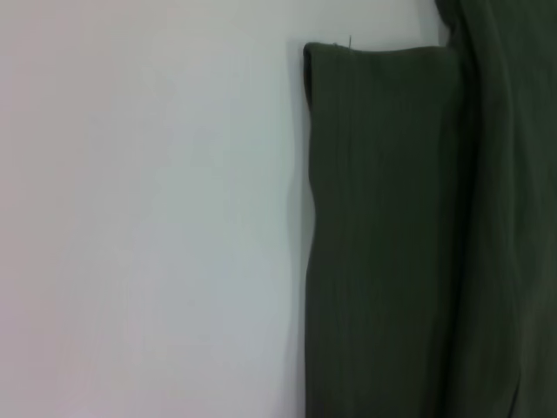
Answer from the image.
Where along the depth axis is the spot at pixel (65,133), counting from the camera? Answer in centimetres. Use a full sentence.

From where the picture was taken, the spot at pixel (65,133) is about 18 cm away.

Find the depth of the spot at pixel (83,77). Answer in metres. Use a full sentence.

The camera sees the spot at pixel (83,77) at a depth of 0.19 m.

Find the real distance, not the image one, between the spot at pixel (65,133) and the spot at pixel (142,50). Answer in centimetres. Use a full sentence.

Taking depth into account, the spot at pixel (65,133) and the spot at pixel (142,50) are 5 cm apart.

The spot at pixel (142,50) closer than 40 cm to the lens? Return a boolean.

true

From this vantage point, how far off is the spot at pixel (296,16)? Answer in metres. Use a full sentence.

From the lens, the spot at pixel (296,16) is about 0.24 m away.

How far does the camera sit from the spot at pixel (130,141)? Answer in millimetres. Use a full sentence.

The distance between the lens and the spot at pixel (130,141) is 191 mm.

